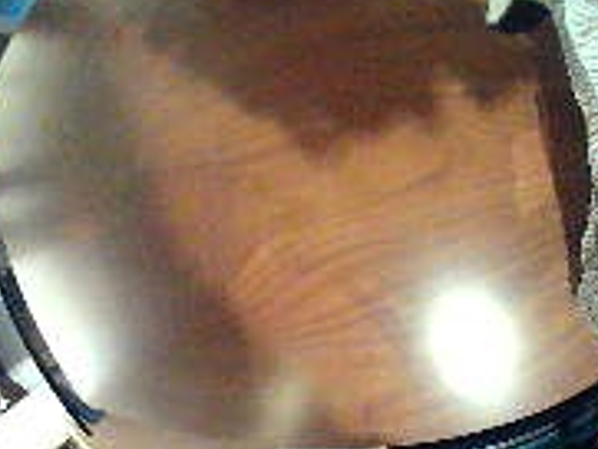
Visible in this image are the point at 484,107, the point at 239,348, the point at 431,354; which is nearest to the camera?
the point at 484,107

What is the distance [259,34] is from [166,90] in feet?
0.199

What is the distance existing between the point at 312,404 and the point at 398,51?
211 mm

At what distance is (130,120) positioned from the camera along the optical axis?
13.3 cm

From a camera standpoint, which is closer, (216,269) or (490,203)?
(490,203)

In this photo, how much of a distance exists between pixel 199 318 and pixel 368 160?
0.457ft

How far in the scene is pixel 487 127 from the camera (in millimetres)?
94

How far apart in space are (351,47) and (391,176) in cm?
6.2

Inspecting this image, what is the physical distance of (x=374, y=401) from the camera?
13.1 cm

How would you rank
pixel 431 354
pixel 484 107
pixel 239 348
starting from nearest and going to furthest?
pixel 484 107
pixel 431 354
pixel 239 348

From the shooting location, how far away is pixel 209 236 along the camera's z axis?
5.31 inches

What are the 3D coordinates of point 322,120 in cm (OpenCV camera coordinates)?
(1.1, -4.8, 11.1)

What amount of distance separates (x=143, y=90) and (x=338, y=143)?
12.2cm

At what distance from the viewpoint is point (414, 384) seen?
12.3 centimetres

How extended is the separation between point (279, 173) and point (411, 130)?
63 mm

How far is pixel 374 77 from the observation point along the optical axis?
0.102m

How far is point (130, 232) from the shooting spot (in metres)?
0.149

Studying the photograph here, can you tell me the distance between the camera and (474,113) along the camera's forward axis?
9.4 centimetres

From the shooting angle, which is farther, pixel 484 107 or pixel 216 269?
pixel 216 269

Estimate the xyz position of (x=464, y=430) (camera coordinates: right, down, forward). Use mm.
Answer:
(125, 144, 120)

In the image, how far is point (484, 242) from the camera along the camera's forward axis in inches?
4.05

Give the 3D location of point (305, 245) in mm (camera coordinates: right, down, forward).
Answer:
(3, 11, 123)
